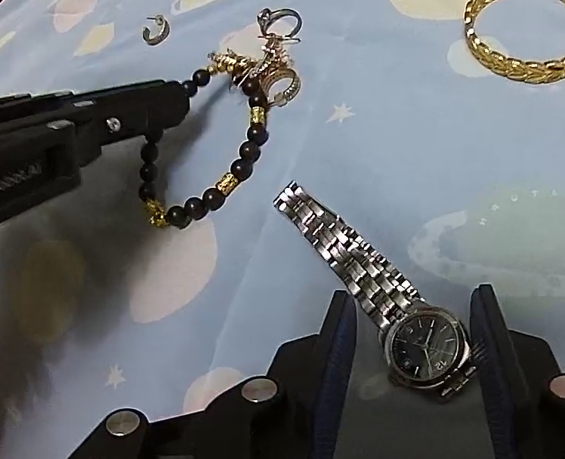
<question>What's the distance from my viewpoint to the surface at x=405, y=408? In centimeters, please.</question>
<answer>~12.1 cm</answer>
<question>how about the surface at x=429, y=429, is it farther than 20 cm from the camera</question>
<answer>Nope</answer>
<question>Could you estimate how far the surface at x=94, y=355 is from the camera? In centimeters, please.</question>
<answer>~17.7 cm</answer>
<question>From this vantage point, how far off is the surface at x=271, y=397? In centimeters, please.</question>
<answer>~8.1 cm</answer>
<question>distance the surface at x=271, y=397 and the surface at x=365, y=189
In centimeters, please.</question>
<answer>~9.2 cm</answer>
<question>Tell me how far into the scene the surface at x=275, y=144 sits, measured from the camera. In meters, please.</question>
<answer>~0.181 m</answer>
